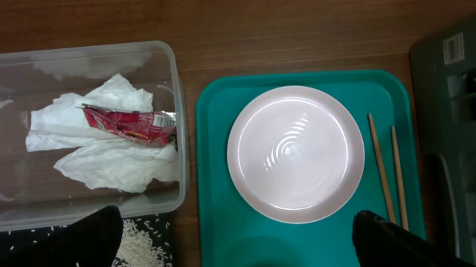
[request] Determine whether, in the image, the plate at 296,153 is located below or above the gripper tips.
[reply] above
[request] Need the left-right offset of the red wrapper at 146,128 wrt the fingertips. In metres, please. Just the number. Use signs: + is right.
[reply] -0.123
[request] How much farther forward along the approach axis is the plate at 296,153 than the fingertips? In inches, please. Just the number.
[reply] 9.0
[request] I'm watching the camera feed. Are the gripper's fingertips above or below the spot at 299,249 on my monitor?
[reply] above
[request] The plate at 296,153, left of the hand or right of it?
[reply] right
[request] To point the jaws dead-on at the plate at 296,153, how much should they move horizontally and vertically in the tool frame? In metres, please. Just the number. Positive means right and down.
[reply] [0.082, 0.105]
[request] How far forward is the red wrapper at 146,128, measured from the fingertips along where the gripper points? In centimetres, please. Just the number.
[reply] 21.9
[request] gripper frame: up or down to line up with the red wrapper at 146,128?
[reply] down
